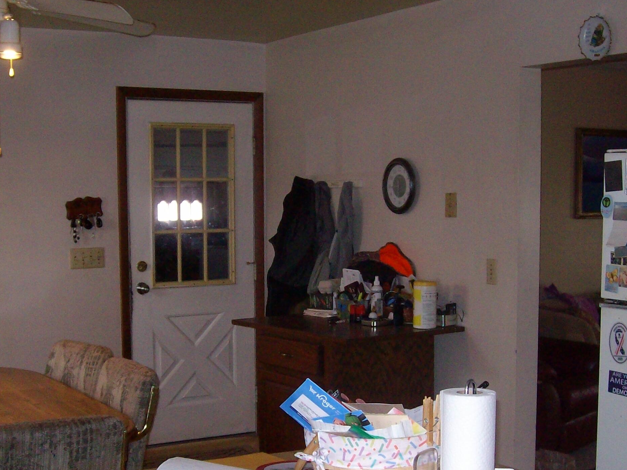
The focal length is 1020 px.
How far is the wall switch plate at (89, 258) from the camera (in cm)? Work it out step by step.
Endpoints: (69, 258), (104, 257)
Actual size ≈ 19.7 cm
Apparent size = √((104 - 69)² + (258 - 257)²) = 35 px
Distance from the camera = focal length × actual size / apparent size = 1020 × 19.7 / 35 = 574.1 cm
